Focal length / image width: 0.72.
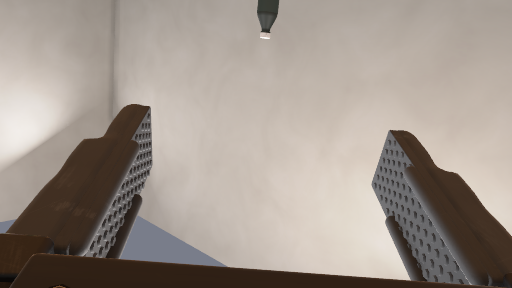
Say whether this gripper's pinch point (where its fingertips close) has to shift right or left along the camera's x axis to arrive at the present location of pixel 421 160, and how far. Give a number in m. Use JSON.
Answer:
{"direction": "right", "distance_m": 0.053}

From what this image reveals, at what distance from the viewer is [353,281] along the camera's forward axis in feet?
0.22

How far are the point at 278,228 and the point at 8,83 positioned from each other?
2.20 meters

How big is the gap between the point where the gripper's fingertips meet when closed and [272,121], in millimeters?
2003

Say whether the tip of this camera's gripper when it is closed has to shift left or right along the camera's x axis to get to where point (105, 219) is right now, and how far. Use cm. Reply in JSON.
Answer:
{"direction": "left", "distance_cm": 4.6}

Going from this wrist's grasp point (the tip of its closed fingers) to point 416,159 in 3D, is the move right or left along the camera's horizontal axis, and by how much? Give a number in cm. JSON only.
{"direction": "right", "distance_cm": 5.1}

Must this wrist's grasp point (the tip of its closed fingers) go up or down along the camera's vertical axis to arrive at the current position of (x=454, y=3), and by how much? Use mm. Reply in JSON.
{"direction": "up", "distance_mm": 569}

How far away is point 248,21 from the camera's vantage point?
86.99 inches

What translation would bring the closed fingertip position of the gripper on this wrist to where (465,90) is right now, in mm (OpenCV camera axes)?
(841, -218, 1340)

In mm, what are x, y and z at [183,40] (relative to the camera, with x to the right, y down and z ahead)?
(-513, -732, 2614)

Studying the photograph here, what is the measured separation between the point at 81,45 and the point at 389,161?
3.33 metres

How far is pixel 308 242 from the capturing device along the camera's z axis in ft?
6.73

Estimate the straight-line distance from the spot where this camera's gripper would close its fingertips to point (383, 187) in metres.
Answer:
0.05

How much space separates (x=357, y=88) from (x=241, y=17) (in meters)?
0.89

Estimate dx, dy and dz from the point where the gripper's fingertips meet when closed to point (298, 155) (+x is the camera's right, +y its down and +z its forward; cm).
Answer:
(23.1, 6.2, 189.6)

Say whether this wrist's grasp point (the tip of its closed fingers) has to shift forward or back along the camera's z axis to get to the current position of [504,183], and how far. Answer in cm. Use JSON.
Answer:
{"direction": "forward", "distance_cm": 127.8}

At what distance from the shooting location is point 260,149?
7.306 ft

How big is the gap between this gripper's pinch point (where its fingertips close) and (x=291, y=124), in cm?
192.4

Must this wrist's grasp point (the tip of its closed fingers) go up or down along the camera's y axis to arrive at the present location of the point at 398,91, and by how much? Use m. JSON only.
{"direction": "up", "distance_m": 0.238}

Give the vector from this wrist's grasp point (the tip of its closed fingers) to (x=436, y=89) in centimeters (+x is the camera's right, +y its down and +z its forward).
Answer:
(75.8, -23.2, 141.0)
